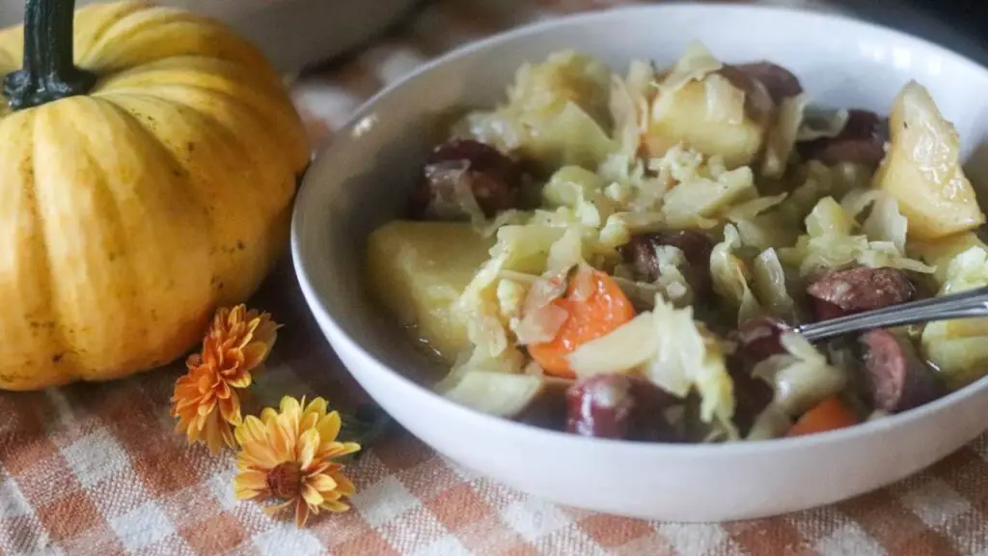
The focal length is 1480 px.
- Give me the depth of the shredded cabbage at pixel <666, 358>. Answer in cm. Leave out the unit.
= 36.5
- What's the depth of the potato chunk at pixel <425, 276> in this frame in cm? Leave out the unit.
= 41.5
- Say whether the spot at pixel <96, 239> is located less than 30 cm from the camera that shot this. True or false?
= false
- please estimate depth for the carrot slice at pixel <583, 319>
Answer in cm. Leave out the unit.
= 38.0
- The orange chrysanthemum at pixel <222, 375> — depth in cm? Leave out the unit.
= 40.7
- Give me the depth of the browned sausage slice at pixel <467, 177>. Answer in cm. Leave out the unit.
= 43.9
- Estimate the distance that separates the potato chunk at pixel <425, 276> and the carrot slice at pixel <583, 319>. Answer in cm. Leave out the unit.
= 5.6
